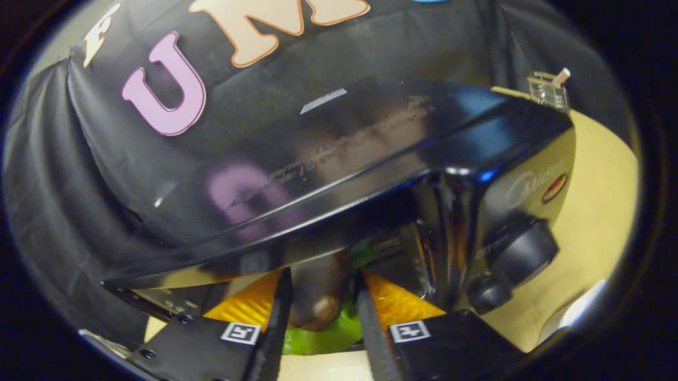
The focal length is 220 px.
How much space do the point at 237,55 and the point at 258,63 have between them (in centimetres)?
5.7

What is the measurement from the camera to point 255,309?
8.2cm

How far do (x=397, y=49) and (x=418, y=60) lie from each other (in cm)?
6.1

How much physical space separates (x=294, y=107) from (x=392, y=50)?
0.285 metres

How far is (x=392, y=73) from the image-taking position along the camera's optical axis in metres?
0.430

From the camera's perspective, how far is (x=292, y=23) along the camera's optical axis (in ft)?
1.071

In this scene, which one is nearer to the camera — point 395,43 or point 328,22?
point 328,22

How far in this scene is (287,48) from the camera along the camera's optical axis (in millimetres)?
368

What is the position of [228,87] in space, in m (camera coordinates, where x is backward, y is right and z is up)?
(-0.406, -0.256, 0.278)

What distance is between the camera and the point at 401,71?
0.429 metres

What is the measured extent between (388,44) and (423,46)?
0.311ft

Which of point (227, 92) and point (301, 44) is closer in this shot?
point (301, 44)

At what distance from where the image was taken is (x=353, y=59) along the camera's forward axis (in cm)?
40.5

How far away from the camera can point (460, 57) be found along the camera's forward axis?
0.403 m

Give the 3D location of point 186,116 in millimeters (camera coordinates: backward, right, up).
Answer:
(-432, -395, 221)

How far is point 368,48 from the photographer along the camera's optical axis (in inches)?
15.25

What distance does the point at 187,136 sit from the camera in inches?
18.41

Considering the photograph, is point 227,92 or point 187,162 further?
point 187,162

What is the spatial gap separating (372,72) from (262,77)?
251mm

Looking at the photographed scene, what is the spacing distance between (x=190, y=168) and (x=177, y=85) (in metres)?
0.282

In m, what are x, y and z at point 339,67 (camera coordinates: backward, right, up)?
(-0.414, 0.006, 0.314)
